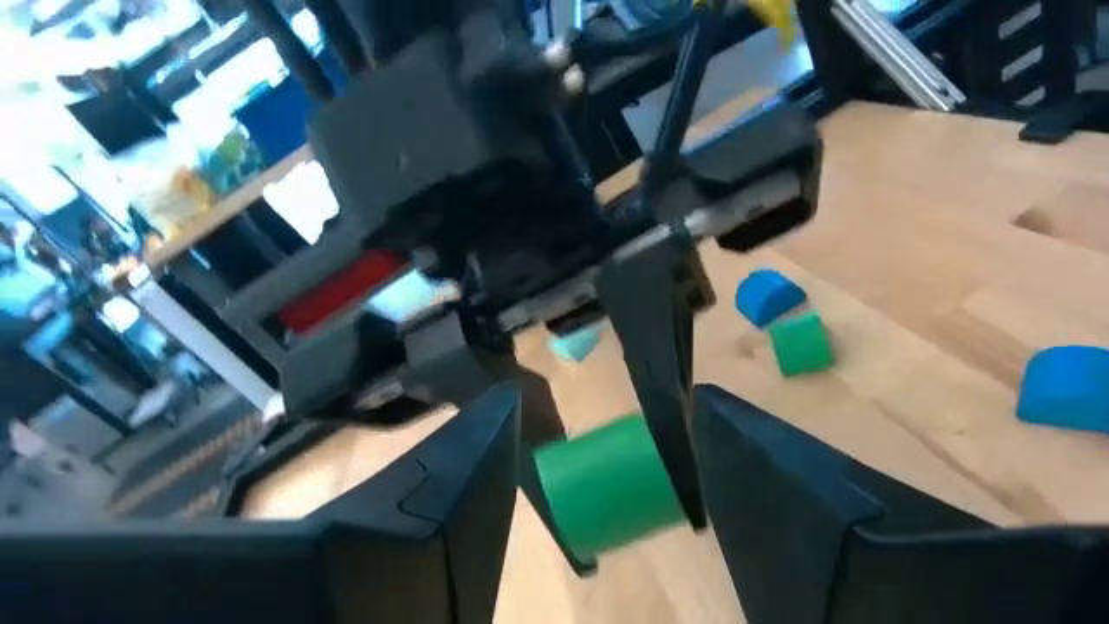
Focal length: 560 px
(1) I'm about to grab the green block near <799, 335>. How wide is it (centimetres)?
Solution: About 3.1cm across.
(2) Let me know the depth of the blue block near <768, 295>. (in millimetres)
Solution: I'd estimate 363mm.
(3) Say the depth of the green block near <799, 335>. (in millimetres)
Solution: Roughly 323mm from the viewpoint.
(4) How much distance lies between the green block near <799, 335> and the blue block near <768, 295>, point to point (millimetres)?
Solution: Straight line: 48mm.
